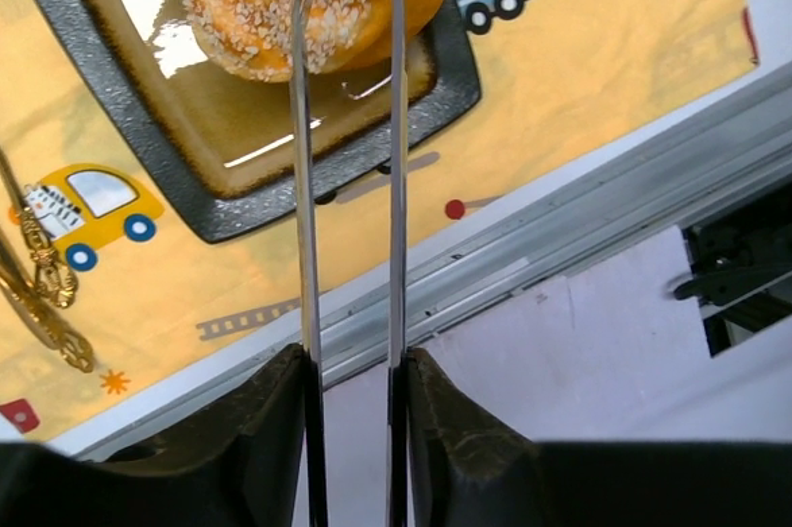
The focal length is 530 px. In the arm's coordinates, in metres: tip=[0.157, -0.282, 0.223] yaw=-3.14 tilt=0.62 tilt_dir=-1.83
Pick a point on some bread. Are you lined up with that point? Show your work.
Bread: at (348, 45)
Spot straight below the gripper: (312, 236)
Offset right in the picture ≈ 0.013 m
Offset up in the picture ≈ 0.099 m
Picture right, in the arm's axes = (cos(yaw), sin(yaw)) = (cos(-3.14), sin(-3.14)) = (-1.000, -0.002)
Picture up, in the arm's axes = (-sin(yaw), cos(yaw)) = (0.002, -1.000)
Move = offset right × picture right + offset up × picture up = 0.013 × (-1.000, -0.002) + 0.099 × (0.002, -1.000) = (-0.013, -0.099) m
Target = tip + move = (0.157, -0.282) + (-0.013, -0.099) = (0.144, -0.381) m
Distance to move = √((-0.013)² + (-0.099)²) = 0.100 m
Lined up (within 0.02 m)? 0.100 ≥ 0.02, so no
